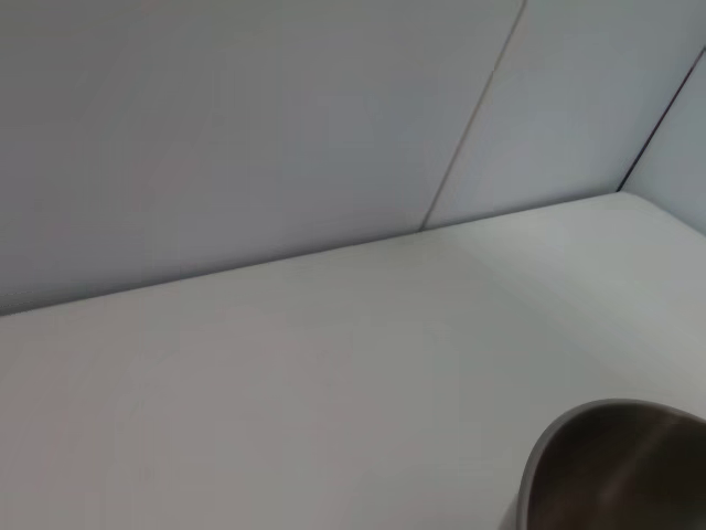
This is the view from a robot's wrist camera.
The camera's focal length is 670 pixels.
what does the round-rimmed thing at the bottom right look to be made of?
It looks like metal, though it could be a smooth grey plastic.

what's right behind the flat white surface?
A pale panelled wall runs along its back edge.

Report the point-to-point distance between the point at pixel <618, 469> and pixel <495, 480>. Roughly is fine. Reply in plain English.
They're about 75 millimetres apart.

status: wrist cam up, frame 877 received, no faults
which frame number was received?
Frame 877 was received.

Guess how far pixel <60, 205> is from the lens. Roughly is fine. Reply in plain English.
Looks like 336 millimetres.

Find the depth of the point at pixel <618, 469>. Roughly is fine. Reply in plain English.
Close to 306 millimetres.

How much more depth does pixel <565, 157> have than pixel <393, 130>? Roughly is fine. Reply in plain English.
The gap is 212 millimetres.

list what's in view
A pale flat surface, panelled walls behind it, and part of a round open rim with a dark inside.

